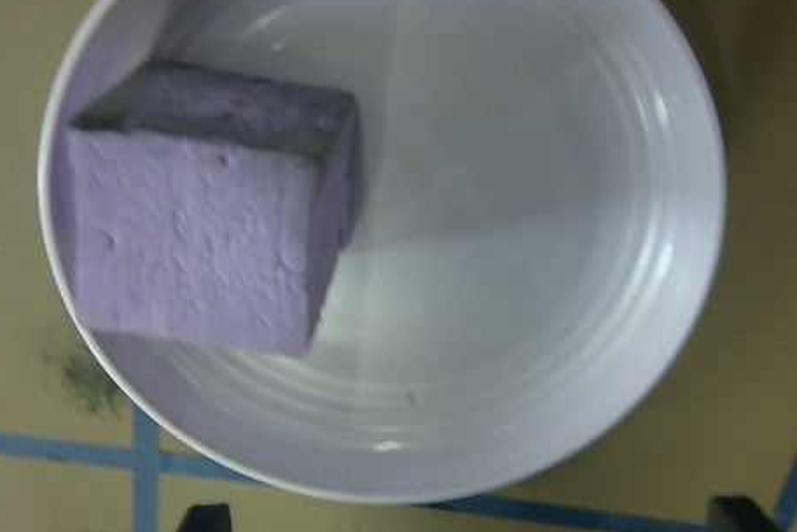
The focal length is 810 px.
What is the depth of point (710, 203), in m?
0.23
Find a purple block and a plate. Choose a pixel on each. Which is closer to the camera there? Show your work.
Purple block: pixel (203, 221), depth ≈ 19.5 cm
Plate: pixel (537, 193), depth ≈ 25.4 cm
Compare the depths: 19.5 < 25.4
Answer: purple block
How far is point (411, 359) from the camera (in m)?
0.28
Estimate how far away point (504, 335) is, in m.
0.27
